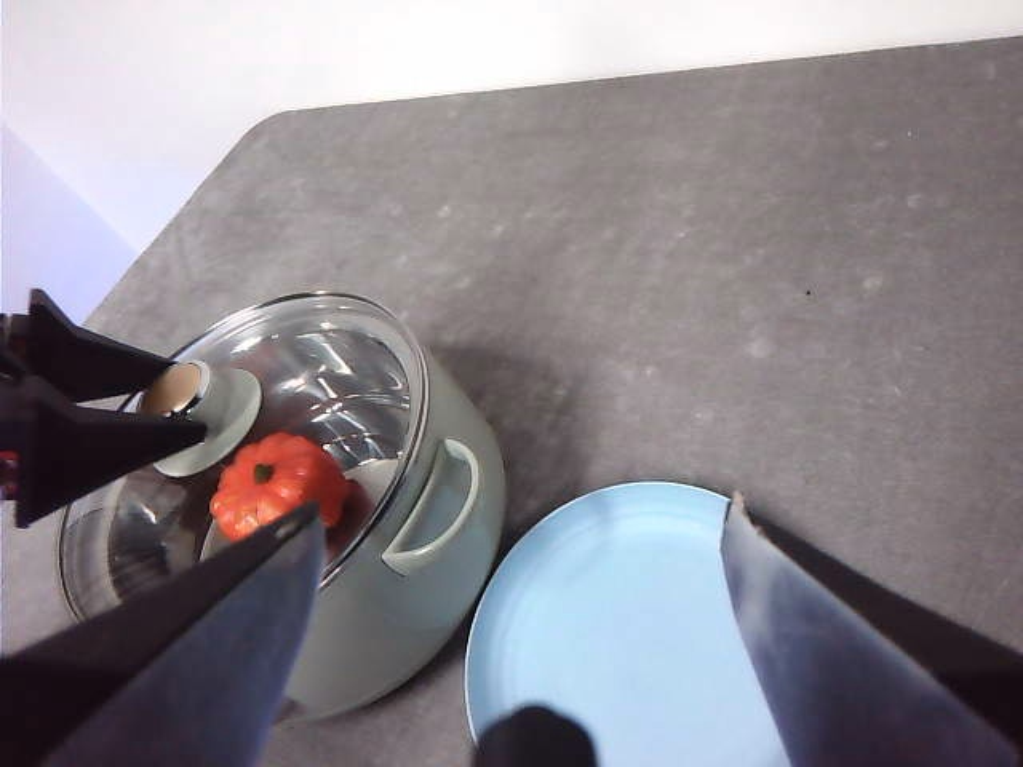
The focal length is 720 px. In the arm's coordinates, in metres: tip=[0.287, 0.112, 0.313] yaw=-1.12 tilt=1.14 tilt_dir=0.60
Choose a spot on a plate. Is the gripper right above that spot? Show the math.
Plate: pixel (624, 625)
Spot straight below the gripper: below the picture
Error right in the picture: about -0.030 m
Error up in the picture: about 0.107 m
Picture right, in the arm's axes = (cos(yaw), sin(yaw)) = (cos(-1.12), sin(-1.12)) = (0.436, -0.900)
Picture up, in the arm's axes = (-sin(yaw), cos(yaw)) = (0.900, 0.436)
Move = error right * picture right + error up * picture up = -0.030 * (0.436, -0.900) + 0.107 * (0.900, 0.436) = (0.083, 0.074) m
Target = tip + move = (0.287, 0.112) + (0.083, 0.074) = (0.370, 0.186) m
Distance to move = sqrt(0.083^2 + 0.074^2) = 0.111 m
Lined up (within 0.02 m)? 0.111 >= 0.02, so no
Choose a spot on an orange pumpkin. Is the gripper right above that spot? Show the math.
Orange pumpkin: pixel (280, 484)
Spot straight below the gripper: below the picture
Error right in the picture: about -0.214 m
Error up in the picture: about 0.176 m
Picture right, in the arm's axes = (cos(yaw), sin(yaw)) = (cos(-1.12), sin(-1.12)) = (0.436, -0.900)
Picture up, in the arm's axes = (-sin(yaw), cos(yaw)) = (0.900, 0.436)
Move = error right * picture right + error up * picture up = -0.214 * (0.436, -0.900) + 0.176 * (0.900, 0.436) = (0.065, 0.269) m
Target = tip + move = (0.287, 0.112) + (0.065, 0.269) = (0.352, 0.381) m
Distance to move = sqrt(0.065^2 + 0.269^2) = 0.277 m
Lined up (within 0.02 m)? 0.277 >= 0.02, so no
